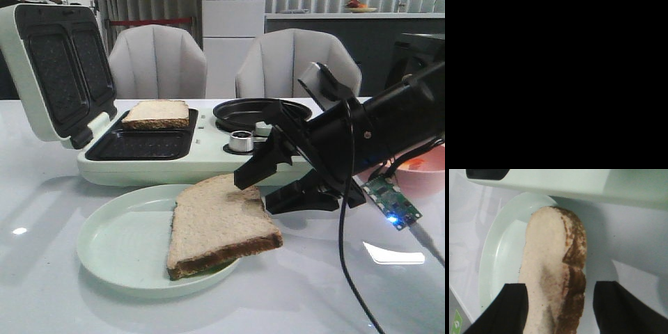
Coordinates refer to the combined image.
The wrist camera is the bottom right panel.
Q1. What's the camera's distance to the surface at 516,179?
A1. 165 millimetres.

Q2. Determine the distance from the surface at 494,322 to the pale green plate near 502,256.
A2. 203 millimetres.

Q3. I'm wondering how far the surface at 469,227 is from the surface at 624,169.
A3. 362 millimetres.

